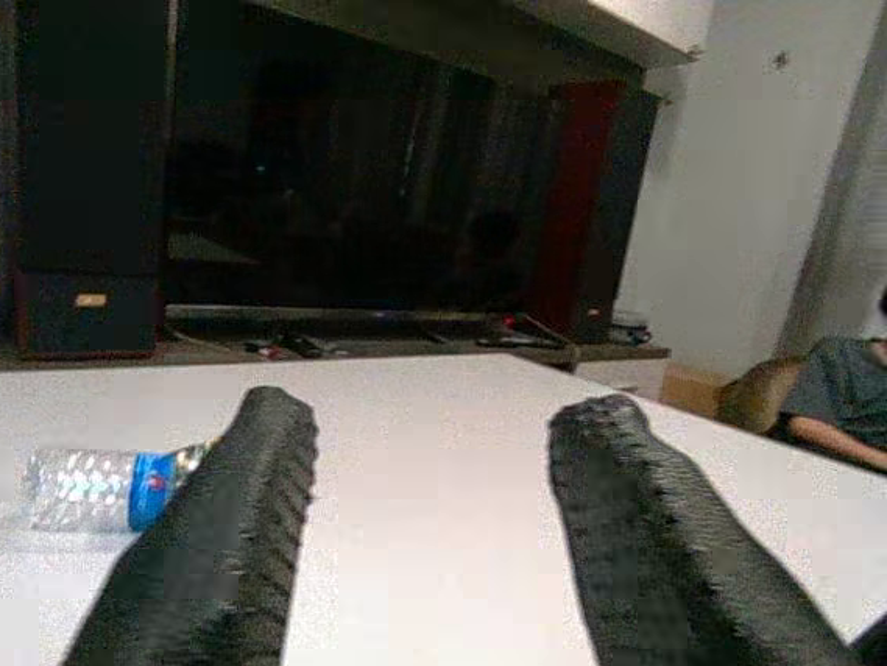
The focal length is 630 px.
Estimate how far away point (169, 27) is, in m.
1.065
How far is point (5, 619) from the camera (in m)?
0.304
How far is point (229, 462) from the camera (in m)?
0.077
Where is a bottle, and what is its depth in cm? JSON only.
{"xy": [108, 482], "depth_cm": 38.6}
